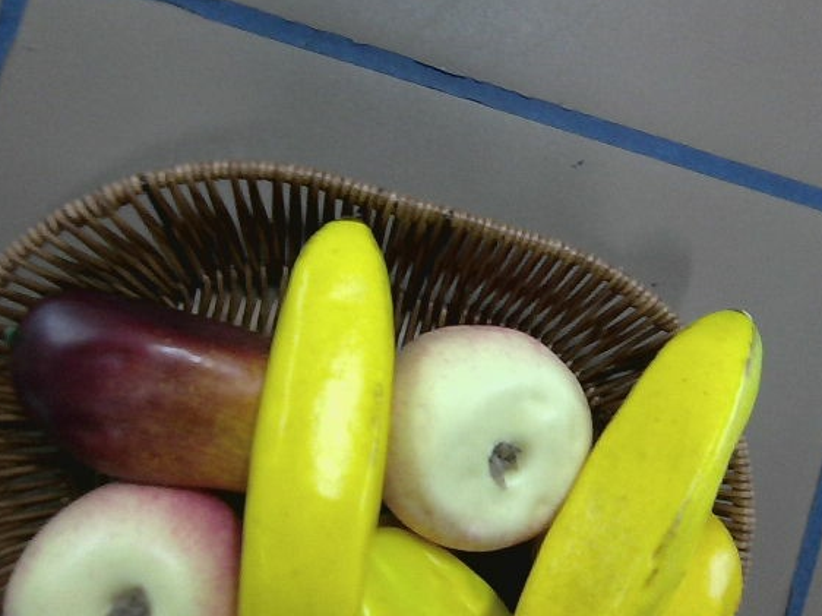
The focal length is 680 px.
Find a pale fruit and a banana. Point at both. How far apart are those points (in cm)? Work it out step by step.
Pale fruit: pixel (490, 413), depth ≈ 21.5 cm
Banana: pixel (617, 546), depth ≈ 19.6 cm
Gap in the image plane ≈ 5.0 cm
Depth gap = 21.5 - 19.6 = 1.9 cm
Total distance = √(gap in the image plane² + depth gap²) = √(5.0² + 1.9²) = 5.3 cm
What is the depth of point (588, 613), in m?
0.193
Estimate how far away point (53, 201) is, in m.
0.271
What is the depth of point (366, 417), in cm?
19.9
